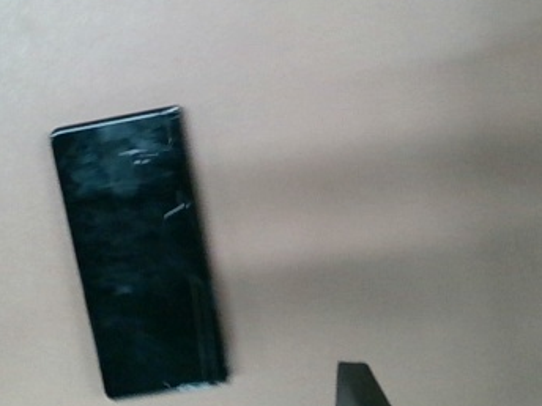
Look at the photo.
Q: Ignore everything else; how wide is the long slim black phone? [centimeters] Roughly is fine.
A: 7 cm
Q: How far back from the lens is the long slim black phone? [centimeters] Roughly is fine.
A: 34 cm
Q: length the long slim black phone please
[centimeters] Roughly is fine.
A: 16 cm
